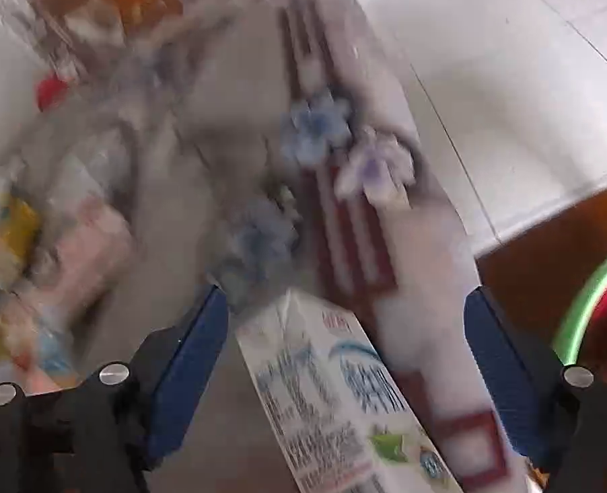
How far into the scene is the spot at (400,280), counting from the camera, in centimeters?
21.5 centimeters.
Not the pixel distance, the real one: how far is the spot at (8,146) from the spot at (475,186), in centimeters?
126.8 centimeters.
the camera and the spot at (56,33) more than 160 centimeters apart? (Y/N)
N.
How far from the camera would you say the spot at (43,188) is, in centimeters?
55.5 centimeters.
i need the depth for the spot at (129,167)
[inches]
16.5 inches.
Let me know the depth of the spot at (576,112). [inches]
36.6 inches.
